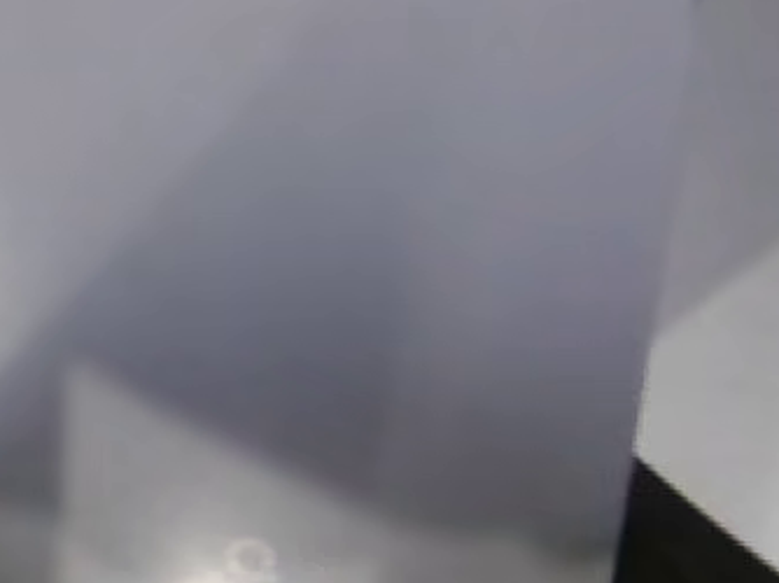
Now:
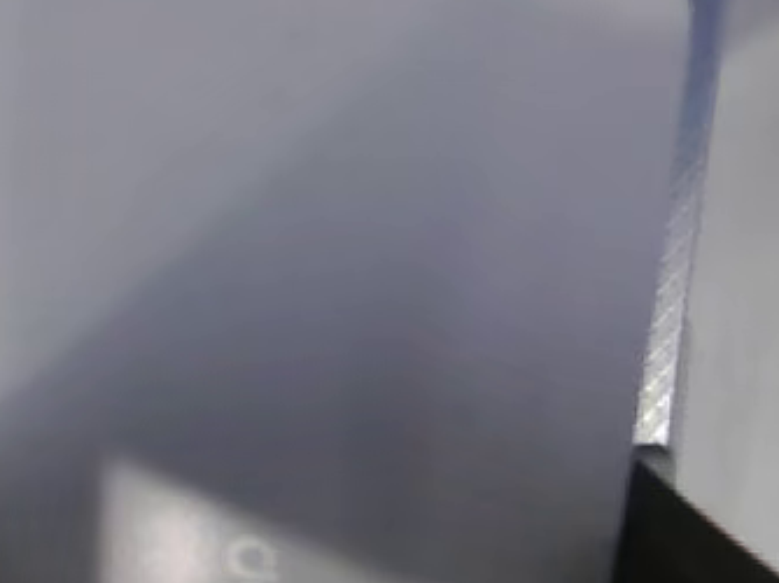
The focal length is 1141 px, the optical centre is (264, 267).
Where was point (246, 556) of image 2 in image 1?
moved
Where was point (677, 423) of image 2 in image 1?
out of view
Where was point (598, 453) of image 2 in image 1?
moved
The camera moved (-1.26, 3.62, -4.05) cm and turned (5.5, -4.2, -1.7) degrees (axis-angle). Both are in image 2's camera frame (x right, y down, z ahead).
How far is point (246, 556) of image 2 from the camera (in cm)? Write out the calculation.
Match in image 1: it moved, so can't triangulate
Depth by eye ~ 9.7 cm
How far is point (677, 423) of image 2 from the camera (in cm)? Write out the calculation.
Match in image 1: out of view, so can't triangulate
Depth by eye ~ 18.7 cm
